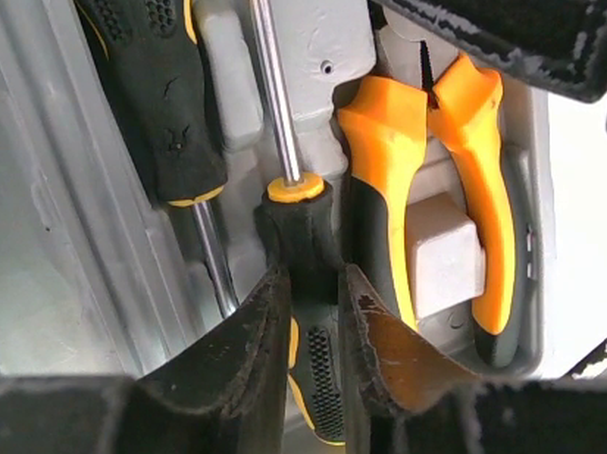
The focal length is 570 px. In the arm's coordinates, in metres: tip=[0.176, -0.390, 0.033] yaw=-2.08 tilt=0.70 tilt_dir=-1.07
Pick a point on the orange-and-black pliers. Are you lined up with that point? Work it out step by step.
Orange-and-black pliers: pixel (438, 91)
Going straight down, the gripper lands at: (311, 280)
Offset right in the image ≈ 0.037 m
Offset up in the image ≈ 0.047 m
Image right, in the arm's axes = (cos(yaw), sin(yaw)) = (cos(-2.08), sin(-2.08)) = (-0.487, -0.873)
Image up, in the arm's axes = (-sin(yaw), cos(yaw)) = (0.873, -0.487)
Move = offset right × image right + offset up × image up = 0.037 × (-0.487, -0.873) + 0.047 × (0.873, -0.487) = (0.023, -0.055) m
New position = tip + move = (0.176, -0.390) + (0.023, -0.055) = (0.199, -0.445) m
Length of the move = √(0.023² + (-0.055)²) = 0.060 m
Lined up (within 0.02 m)? 0.060 ≥ 0.02, so no
